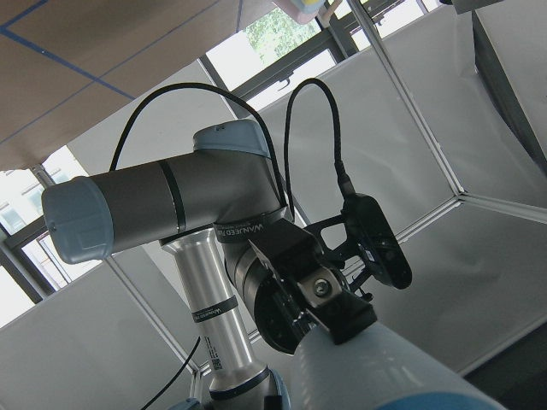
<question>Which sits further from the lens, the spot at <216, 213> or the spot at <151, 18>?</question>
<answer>The spot at <151, 18>.</answer>
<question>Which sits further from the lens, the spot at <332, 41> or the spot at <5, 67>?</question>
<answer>The spot at <332, 41>.</answer>
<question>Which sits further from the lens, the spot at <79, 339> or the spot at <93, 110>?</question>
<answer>The spot at <79, 339>.</answer>
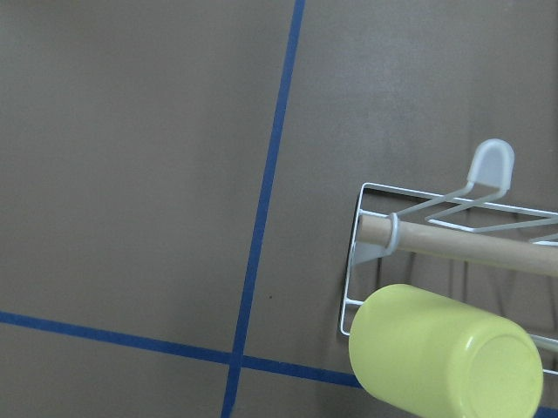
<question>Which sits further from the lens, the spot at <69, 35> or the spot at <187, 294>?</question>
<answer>The spot at <69, 35>.</answer>
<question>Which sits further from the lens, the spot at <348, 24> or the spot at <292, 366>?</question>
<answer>The spot at <348, 24>.</answer>
